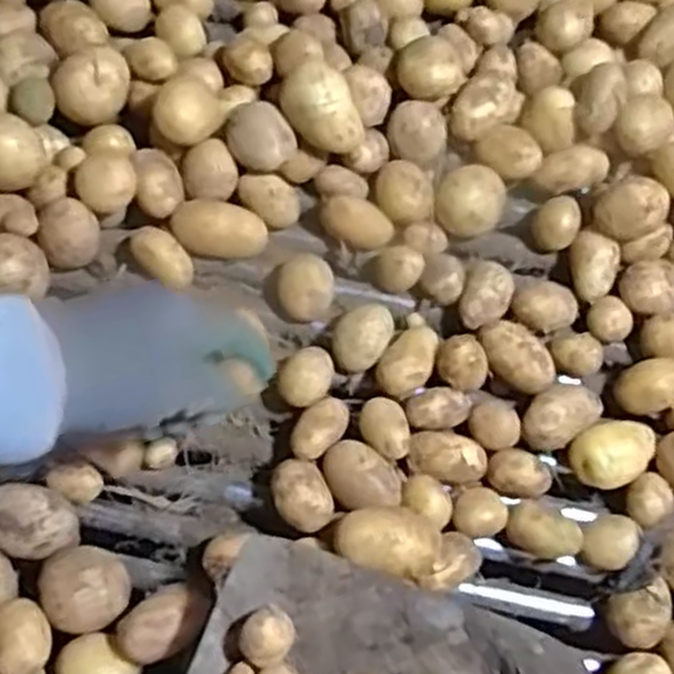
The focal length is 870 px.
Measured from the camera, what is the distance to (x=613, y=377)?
61.2 cm

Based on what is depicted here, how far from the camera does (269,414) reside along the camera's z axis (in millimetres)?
590

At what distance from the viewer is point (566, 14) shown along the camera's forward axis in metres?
0.640

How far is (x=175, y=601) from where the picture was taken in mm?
500

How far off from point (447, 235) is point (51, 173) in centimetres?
27.6

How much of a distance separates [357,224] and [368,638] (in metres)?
0.282

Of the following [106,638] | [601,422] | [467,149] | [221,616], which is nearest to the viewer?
[221,616]

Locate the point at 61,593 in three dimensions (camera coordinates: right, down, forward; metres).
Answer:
(-0.156, 0.146, 0.500)

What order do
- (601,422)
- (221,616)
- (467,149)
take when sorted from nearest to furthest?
(221,616)
(601,422)
(467,149)

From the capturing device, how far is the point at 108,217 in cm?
60.9

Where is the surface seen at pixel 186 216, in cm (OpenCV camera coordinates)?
(-10.3, -8.3, 60.0)

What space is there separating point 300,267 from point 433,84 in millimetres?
161

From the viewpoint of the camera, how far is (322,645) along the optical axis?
46.6 cm

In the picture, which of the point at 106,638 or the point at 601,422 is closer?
the point at 106,638

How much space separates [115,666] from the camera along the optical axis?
1.626 feet

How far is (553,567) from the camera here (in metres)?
0.572

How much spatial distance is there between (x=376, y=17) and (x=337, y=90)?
10.2cm

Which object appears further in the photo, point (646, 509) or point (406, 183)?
point (406, 183)

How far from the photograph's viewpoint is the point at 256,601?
1.539 ft

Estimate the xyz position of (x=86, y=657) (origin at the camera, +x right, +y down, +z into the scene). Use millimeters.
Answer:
(-141, 181, 496)

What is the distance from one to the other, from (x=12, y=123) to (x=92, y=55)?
75 millimetres

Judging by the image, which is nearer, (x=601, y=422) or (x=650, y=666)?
(x=650, y=666)

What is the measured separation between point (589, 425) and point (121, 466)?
0.998 ft
